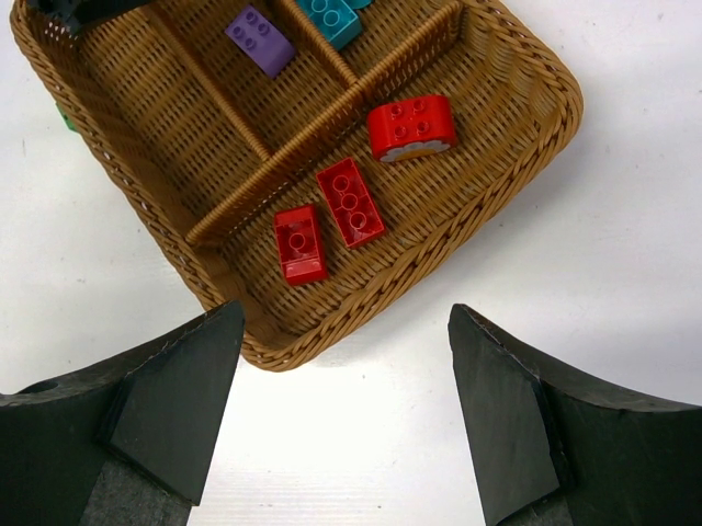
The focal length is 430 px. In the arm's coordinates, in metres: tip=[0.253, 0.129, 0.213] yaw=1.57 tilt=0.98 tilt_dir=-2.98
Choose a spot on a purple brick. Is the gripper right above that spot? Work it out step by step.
Purple brick: at (252, 32)
Where the gripper would land: (414, 304)
Gap right in the picture ≈ -0.125 m
Gap up in the picture ≈ 0.221 m
Picture right, in the arm's axes = (cos(yaw), sin(yaw)) = (cos(1.57), sin(1.57)) = (0.001, 1.000)
Picture up, in the arm's axes = (-sin(yaw), cos(yaw)) = (-1.000, 0.001)
Move = gap right × picture right + gap up × picture up = -0.125 × (0.001, 1.000) + 0.221 × (-1.000, 0.001) = (-0.221, -0.125) m
Goal = tip + move = (0.253, 0.129) + (-0.221, -0.125) = (0.032, 0.004) m
Length of the move = √((-0.221)² + (-0.125)²) = 0.254 m
Lined up (within 0.02 m)? 0.254 ≥ 0.02, so no
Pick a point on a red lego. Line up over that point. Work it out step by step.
Red lego: at (410, 128)
Where the gripper would land: (414, 304)
Gap right in the picture ≈ 0.005 m
Gap up in the picture ≈ 0.125 m
Picture right, in the arm's axes = (cos(yaw), sin(yaw)) = (cos(1.57), sin(1.57)) = (0.001, 1.000)
Picture up, in the arm's axes = (-sin(yaw), cos(yaw)) = (-1.000, 0.001)
Move = gap right × picture right + gap up × picture up = 0.005 × (0.001, 1.000) + 0.125 × (-1.000, 0.001) = (-0.125, 0.005) m
Goal = tip + move = (0.253, 0.129) + (-0.125, 0.005) = (0.128, 0.134) m
Length of the move = √((-0.125)² + 0.005²) = 0.125 m
Lined up to begin with (within 0.02 m)? 0.125 ≥ 0.02, so no
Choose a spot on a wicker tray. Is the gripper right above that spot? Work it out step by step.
Wicker tray: at (211, 147)
Where the gripper would land: (414, 304)
Gap right in the picture ≈ -0.174 m
Gap up in the picture ≈ 0.136 m
Picture right, in the arm's axes = (cos(yaw), sin(yaw)) = (cos(1.57), sin(1.57)) = (0.001, 1.000)
Picture up, in the arm's axes = (-sin(yaw), cos(yaw)) = (-1.000, 0.001)
Move = gap right × picture right + gap up × picture up = -0.174 × (0.001, 1.000) + 0.136 × (-1.000, 0.001) = (-0.136, -0.174) m
Goal = tip + move = (0.253, 0.129) + (-0.136, -0.174) = (0.117, -0.045) m
Length of the move = √((-0.136)² + (-0.174)²) = 0.221 m
Lined up (within 0.02 m)? 0.221 ≥ 0.02, so no
